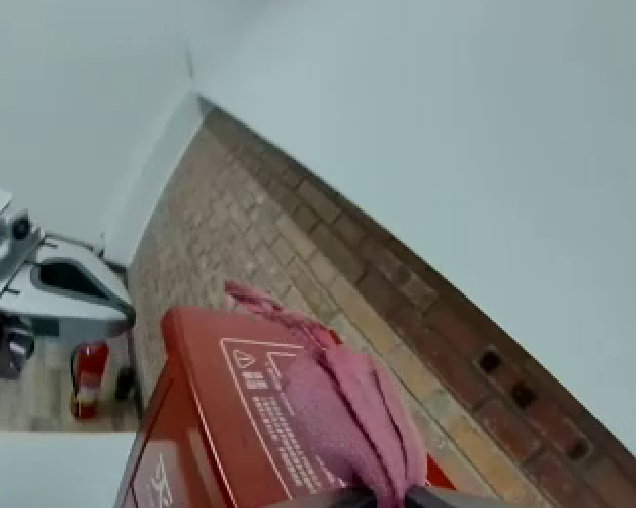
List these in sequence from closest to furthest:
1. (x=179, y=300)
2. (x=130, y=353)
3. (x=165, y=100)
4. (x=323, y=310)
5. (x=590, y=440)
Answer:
(x=590, y=440) < (x=323, y=310) < (x=179, y=300) < (x=130, y=353) < (x=165, y=100)

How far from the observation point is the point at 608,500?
203 millimetres

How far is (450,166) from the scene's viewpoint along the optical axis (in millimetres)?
442

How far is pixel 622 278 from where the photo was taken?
0.228 meters

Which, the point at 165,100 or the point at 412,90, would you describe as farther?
the point at 165,100

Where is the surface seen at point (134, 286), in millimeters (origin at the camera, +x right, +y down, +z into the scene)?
(-1298, 171, 2117)

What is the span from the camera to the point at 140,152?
216.2 centimetres

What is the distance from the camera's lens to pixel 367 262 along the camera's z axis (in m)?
0.675

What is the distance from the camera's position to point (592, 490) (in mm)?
225

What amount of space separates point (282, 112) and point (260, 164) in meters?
0.332

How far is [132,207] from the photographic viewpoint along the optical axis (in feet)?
7.554

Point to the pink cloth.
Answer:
(343,401)

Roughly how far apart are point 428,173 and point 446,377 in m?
0.340

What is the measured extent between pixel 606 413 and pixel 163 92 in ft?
8.561

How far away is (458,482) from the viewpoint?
0.363 meters

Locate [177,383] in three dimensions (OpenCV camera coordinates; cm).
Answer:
(-10.5, 8.7, 20.6)

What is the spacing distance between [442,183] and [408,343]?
290mm

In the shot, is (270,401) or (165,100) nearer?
(270,401)
